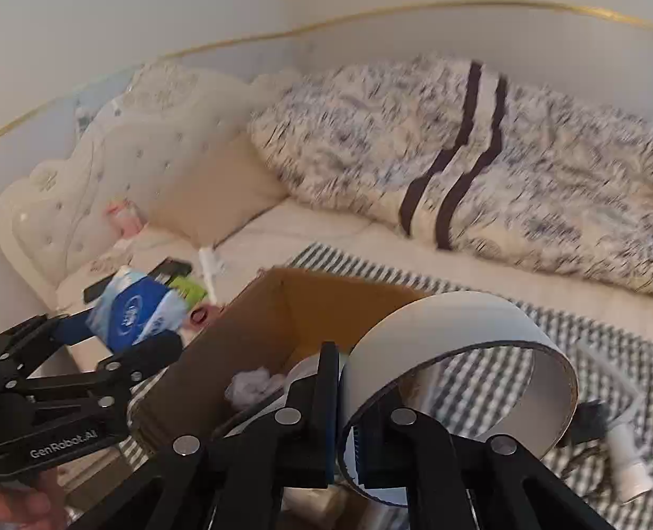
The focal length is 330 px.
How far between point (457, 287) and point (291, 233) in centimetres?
42.7

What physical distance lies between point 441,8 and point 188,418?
149.0cm

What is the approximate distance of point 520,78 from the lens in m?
0.920

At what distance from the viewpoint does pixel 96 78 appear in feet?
2.832

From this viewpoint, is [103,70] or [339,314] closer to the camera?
[339,314]

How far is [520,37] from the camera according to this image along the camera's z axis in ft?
2.702

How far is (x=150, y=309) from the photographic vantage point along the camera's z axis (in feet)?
0.516

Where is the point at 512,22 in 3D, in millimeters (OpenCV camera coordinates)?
(673, -907, 811)

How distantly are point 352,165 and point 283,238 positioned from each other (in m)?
0.266

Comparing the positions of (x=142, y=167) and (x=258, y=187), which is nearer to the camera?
(x=258, y=187)

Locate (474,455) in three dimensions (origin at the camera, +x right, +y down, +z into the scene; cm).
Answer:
(3.6, 4.7, 6.5)

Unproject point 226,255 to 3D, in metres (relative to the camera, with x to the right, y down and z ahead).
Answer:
(-0.242, -0.024, 0.763)

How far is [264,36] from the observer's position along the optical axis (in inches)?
53.44

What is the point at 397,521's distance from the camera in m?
0.250

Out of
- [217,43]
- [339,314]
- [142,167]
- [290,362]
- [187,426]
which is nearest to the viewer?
[187,426]

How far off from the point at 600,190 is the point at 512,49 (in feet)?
2.387

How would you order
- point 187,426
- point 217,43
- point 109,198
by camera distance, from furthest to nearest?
1. point 217,43
2. point 109,198
3. point 187,426

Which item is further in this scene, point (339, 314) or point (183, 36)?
point (183, 36)

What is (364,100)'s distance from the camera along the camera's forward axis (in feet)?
2.844

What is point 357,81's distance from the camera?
0.883m

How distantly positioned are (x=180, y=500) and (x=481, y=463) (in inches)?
2.73

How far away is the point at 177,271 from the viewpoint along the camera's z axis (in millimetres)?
695

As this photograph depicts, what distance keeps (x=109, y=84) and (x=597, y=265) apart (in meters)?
1.551
